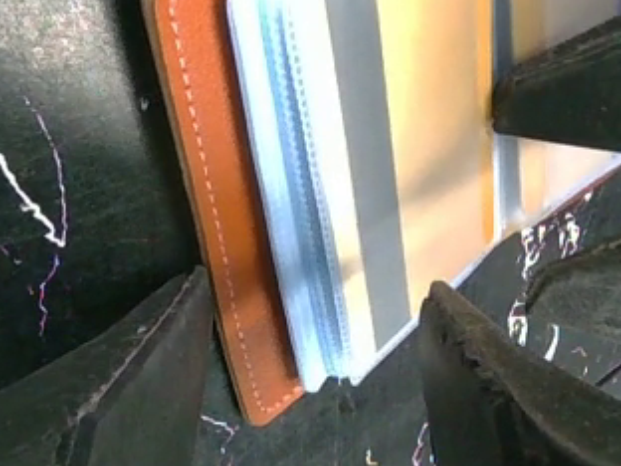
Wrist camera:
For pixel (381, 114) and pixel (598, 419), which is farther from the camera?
Pixel (381, 114).
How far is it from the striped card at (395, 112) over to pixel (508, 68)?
4.0 centimetres.
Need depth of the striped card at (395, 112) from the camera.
15.1 centimetres.
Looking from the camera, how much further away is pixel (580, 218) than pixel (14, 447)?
17.6 centimetres.
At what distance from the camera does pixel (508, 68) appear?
17.5 centimetres.
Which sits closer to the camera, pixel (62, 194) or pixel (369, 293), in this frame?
Pixel (62, 194).
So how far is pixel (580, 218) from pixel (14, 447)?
21.0 centimetres.
